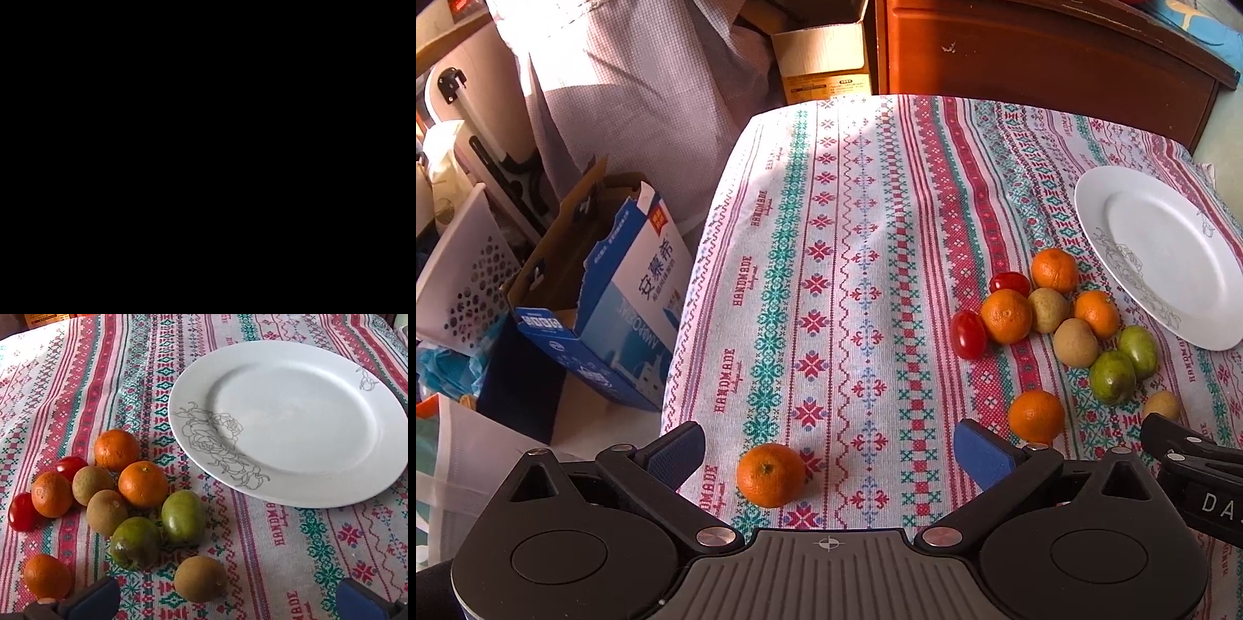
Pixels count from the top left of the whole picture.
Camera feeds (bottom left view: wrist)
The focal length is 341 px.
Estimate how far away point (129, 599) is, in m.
0.184
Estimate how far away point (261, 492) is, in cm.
21.3
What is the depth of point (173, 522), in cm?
19.2
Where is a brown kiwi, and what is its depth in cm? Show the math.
Location: (199, 578)
Endpoints: (174, 585), (226, 572)
Size in pixels = sqrt((226 - 174)^2 + (585 - 572)^2) = 54 px
Actual size: about 2.9 cm
Distance from the camera = focal length * actual size / size in pixels = 341 * 2.9 / 54 = 18.3 cm
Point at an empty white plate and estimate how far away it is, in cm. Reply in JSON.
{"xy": [370, 477], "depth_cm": 22.7}
